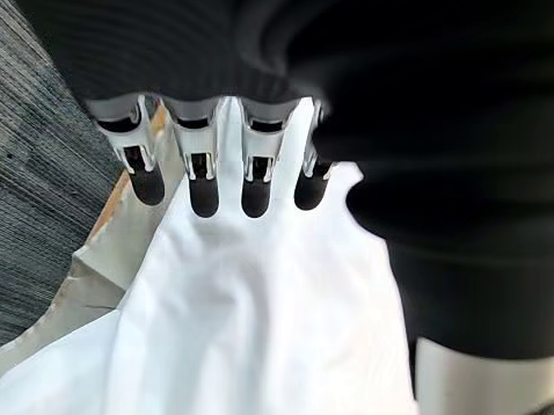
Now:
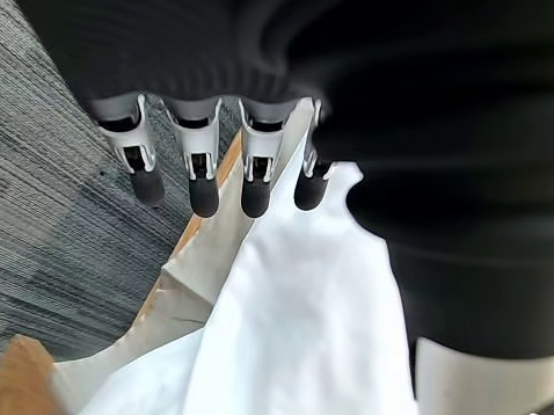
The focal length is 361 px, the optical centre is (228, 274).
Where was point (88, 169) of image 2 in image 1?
out of view
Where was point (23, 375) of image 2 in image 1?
out of view
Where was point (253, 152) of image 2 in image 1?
on the gripper
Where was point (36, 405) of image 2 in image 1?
out of view
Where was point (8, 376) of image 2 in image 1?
out of view
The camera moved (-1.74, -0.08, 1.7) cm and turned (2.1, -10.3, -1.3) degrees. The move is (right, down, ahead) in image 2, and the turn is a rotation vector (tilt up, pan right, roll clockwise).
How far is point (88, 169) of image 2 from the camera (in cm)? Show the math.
Match in image 1: out of view, so can't triangulate
Depth ≈ 58.3 cm
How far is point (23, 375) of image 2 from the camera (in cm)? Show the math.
Match in image 1: out of view, so can't triangulate
Depth ≈ 53.5 cm
